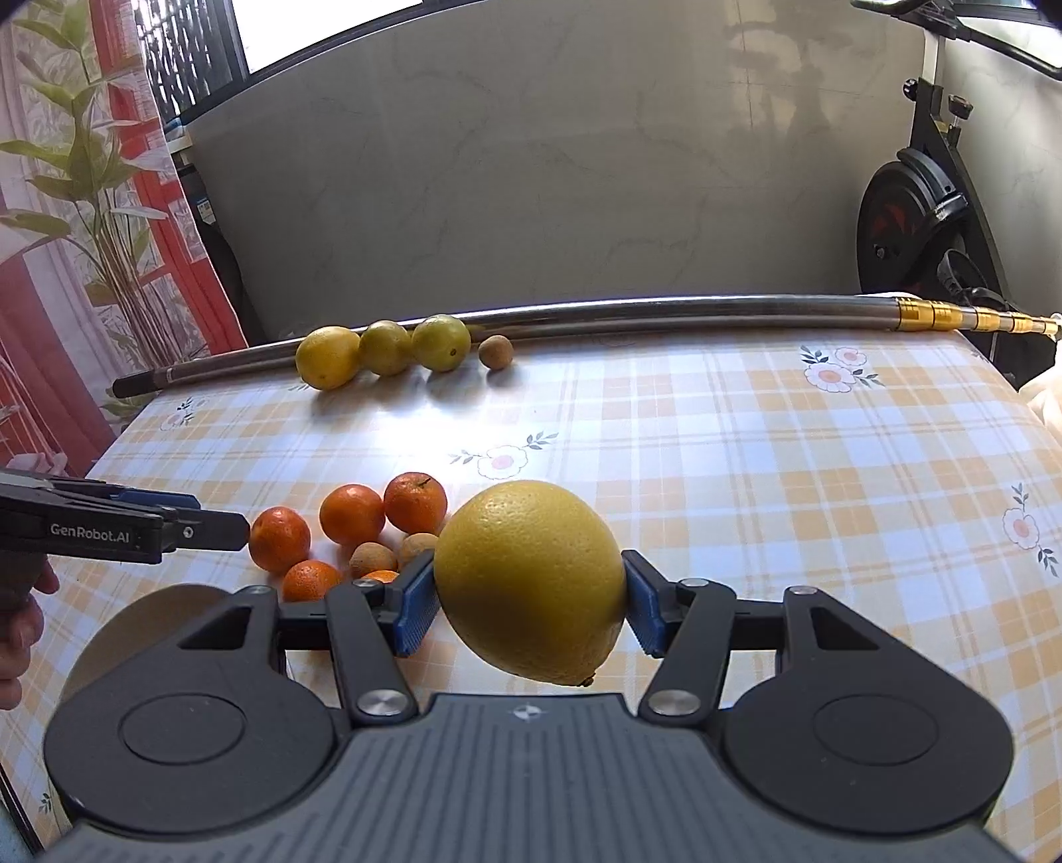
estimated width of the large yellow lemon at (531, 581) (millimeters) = 50
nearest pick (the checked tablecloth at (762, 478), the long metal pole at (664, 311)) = checked tablecloth
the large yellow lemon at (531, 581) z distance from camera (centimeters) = 10.5
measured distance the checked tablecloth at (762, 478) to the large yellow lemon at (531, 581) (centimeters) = 19.7
